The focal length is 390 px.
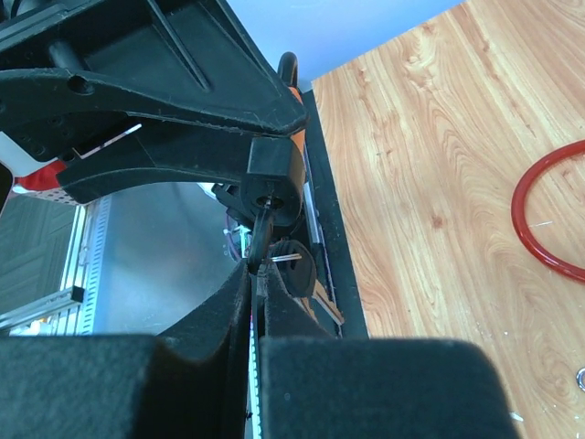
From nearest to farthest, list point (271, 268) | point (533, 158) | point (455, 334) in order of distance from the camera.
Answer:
point (271, 268) → point (455, 334) → point (533, 158)

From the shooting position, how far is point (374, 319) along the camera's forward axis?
1.551 feet

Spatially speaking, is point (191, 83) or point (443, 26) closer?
point (191, 83)

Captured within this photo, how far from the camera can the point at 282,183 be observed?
0.140 m

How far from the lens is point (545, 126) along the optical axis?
1.553ft

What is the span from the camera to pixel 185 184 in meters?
0.753

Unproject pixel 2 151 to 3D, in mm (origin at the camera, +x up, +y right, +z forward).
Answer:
(32, -134, 174)

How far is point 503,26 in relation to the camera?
562mm

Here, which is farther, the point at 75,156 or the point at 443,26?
the point at 443,26

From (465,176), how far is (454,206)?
4.1 cm

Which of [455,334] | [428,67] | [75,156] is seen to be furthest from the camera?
[428,67]

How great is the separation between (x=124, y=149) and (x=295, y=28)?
0.558 meters

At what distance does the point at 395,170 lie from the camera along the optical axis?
0.546 m

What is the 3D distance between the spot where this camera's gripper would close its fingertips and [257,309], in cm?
5.1

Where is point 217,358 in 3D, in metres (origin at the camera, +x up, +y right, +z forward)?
(-0.020, -0.011, 0.056)

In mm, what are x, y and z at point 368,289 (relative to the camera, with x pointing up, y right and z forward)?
(-86, 94, 491)

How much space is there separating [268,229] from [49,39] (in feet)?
0.340

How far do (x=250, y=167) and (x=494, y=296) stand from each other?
1.243 feet

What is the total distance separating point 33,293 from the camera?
2.389 meters

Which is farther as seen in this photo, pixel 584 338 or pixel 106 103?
pixel 584 338

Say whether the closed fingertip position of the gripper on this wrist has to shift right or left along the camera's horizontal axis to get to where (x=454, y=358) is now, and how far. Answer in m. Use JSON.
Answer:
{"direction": "right", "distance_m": 0.027}

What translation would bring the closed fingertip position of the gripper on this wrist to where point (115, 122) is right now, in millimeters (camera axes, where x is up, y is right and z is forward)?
(66, -73, 38)

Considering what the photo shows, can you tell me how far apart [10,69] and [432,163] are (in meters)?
0.486

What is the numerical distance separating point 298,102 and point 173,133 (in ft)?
0.264

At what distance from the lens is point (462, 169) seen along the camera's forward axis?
0.501 meters

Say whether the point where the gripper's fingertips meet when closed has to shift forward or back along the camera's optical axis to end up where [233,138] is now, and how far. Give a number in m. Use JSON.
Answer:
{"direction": "forward", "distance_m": 0.042}

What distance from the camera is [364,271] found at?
1.657 ft
